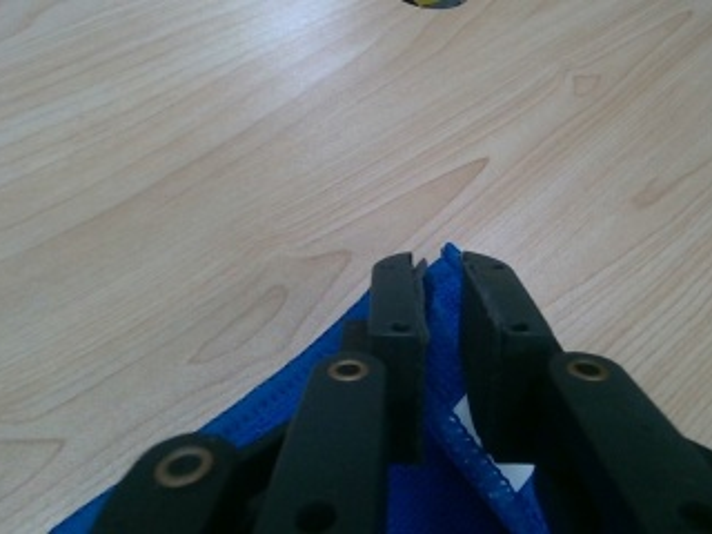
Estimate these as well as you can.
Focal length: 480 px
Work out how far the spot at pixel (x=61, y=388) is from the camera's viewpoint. 5.6 in
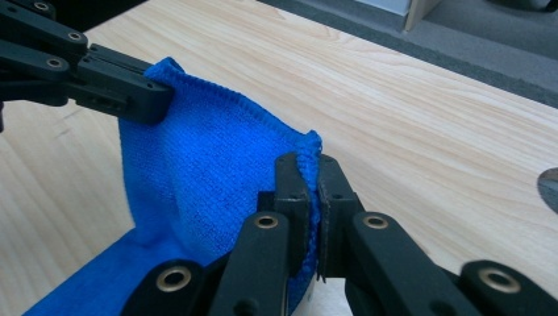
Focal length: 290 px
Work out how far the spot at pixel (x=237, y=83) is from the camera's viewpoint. 12.0 in
